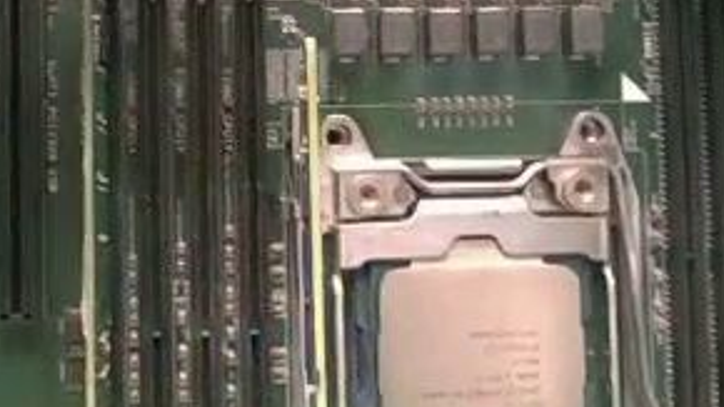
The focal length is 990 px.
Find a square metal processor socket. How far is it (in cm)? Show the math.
Location: (485, 338)
Opposite edges: (381, 358), (585, 347)
Size in pixels = √((585 − 381)² + (358 − 347)²) = 204 px
True size ≈ 4.3 cm
Depth = focal length × true size ÷ size in pixels = 990 × 4.3 ÷ 204 = 20.9 cm
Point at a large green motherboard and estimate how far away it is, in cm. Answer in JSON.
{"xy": [51, 285], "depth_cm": 20.8}
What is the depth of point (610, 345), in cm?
21.3
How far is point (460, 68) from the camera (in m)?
0.216
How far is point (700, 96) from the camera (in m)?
0.219
